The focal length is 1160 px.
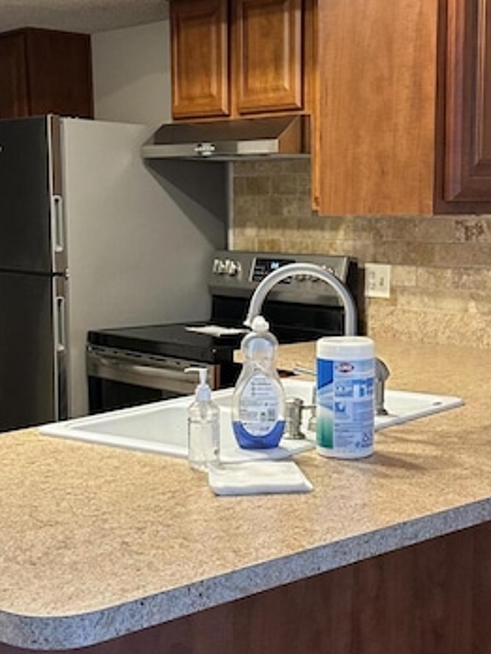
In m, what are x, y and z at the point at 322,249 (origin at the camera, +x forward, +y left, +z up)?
(3.95, -0.27, 0.26)

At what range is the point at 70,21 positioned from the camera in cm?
466

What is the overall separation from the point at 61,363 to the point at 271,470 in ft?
7.21

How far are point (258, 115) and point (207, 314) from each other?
0.85 metres

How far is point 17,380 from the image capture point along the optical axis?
4149 millimetres

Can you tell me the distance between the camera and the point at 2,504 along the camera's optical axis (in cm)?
169

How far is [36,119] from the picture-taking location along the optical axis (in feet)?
12.6

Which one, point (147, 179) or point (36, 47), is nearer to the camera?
point (147, 179)

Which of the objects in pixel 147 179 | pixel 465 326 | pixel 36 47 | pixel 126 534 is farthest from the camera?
pixel 36 47

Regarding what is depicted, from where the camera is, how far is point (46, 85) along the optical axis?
4851mm

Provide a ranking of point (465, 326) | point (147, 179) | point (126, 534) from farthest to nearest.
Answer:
point (147, 179)
point (465, 326)
point (126, 534)

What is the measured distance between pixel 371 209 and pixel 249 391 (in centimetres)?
46

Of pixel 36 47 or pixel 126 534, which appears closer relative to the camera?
pixel 126 534

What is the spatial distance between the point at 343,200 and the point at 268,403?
1.58 ft

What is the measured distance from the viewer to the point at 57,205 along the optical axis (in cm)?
386

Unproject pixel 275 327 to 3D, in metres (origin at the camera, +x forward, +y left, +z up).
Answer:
(4.01, -0.11, -0.01)

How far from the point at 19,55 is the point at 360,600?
3.53 m

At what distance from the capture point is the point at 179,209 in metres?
4.19

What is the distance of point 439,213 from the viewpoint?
2076 mm

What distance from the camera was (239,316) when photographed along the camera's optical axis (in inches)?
165

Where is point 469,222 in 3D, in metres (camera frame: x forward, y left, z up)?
(3.36, -0.65, 0.30)

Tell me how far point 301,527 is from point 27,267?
264 centimetres
